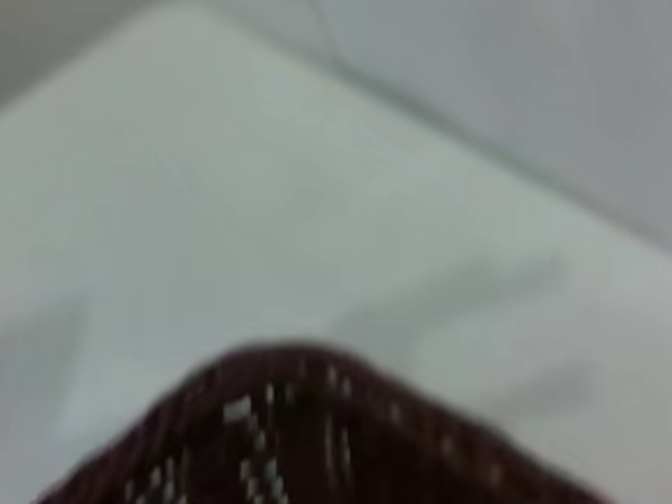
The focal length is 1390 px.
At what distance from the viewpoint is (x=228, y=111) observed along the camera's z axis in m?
0.75

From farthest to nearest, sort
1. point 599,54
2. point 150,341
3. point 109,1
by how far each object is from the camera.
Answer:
point 109,1
point 150,341
point 599,54

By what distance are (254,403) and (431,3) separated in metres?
0.19

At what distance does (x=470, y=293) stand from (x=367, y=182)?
0.11m

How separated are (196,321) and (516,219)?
0.15 metres

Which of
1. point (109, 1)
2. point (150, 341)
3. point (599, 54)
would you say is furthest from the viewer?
point (109, 1)

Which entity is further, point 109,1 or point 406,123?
point 109,1

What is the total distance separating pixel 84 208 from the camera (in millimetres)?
738

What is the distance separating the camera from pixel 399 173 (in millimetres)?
643

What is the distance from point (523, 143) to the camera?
21.78 inches

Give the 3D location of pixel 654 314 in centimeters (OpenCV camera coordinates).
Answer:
(11.4, 2.2, 51.0)

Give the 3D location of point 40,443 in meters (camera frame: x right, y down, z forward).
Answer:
(-0.130, 0.084, 0.615)

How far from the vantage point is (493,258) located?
56.7 cm

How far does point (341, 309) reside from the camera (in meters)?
0.59

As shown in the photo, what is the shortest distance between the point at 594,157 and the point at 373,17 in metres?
0.12

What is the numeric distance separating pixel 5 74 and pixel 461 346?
641 mm

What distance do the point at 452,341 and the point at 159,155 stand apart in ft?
0.86

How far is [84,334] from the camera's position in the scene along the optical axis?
0.66 metres

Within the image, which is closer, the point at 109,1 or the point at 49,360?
the point at 49,360

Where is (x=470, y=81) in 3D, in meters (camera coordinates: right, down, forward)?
(0.054, -0.068, 0.555)

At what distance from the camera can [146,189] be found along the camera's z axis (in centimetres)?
72.4

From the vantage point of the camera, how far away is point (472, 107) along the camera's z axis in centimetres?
56.7
